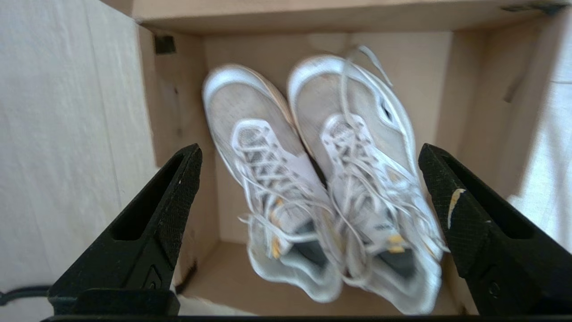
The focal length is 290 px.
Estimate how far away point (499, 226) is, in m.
0.081
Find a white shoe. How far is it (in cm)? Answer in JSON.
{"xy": [231, 93], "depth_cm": 31.8}
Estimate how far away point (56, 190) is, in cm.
49.4
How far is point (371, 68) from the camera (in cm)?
32.2
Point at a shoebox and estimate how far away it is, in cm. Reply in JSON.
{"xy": [467, 52], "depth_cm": 30.2}
